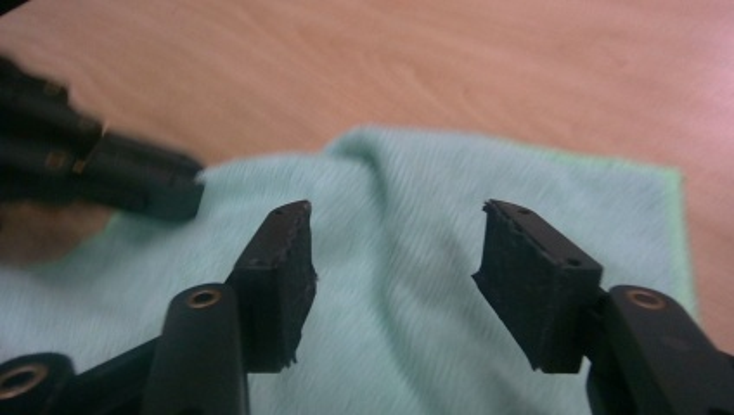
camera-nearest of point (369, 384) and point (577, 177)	point (369, 384)
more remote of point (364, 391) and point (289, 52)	point (289, 52)
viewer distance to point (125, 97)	9.3 inches
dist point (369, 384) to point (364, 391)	0.1 inches
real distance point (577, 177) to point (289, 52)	6.9 inches
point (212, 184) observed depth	5.9 inches
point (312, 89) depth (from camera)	8.2 inches
